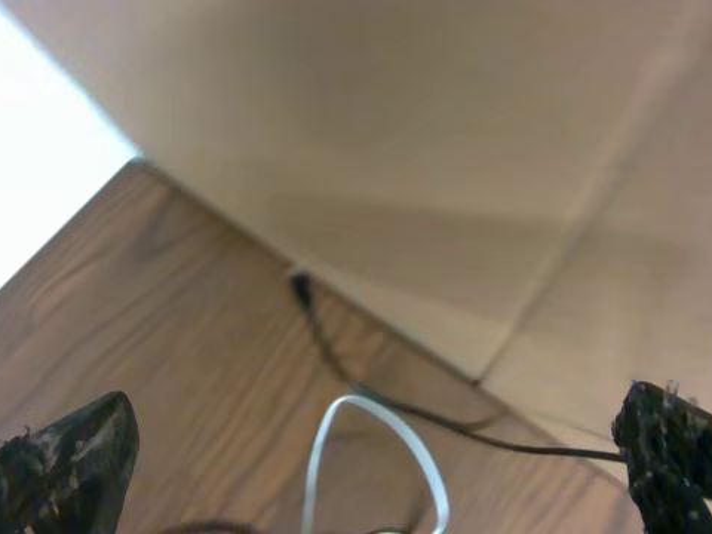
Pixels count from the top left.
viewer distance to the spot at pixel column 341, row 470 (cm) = 36.5
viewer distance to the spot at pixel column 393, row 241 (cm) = 25.7
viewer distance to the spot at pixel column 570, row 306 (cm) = 19.8
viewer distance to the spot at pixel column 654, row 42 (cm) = 9.4
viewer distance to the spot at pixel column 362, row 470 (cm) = 36.3
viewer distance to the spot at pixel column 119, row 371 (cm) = 42.1
